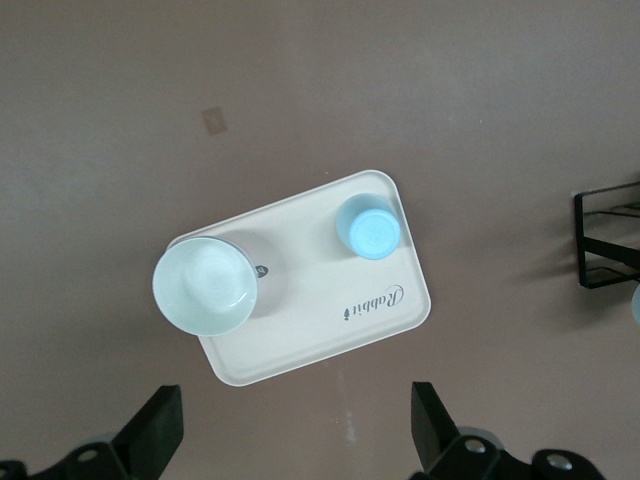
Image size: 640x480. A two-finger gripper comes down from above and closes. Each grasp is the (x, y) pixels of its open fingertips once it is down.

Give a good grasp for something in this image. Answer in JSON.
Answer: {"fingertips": [[342, 252], [394, 203]]}

